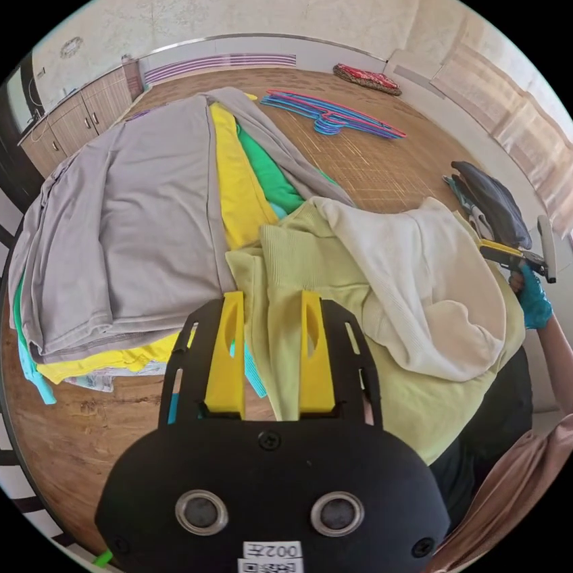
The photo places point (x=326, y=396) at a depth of 6.3cm.
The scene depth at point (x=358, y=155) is 38.6cm.
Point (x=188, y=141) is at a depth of 24.4cm.
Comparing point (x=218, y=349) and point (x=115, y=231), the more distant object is point (x=115, y=231).
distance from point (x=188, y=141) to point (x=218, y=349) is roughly 34.8cm
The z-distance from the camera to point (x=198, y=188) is 22.0cm.
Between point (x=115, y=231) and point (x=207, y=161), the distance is 16.2cm.
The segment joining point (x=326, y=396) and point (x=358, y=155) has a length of 50.8cm.
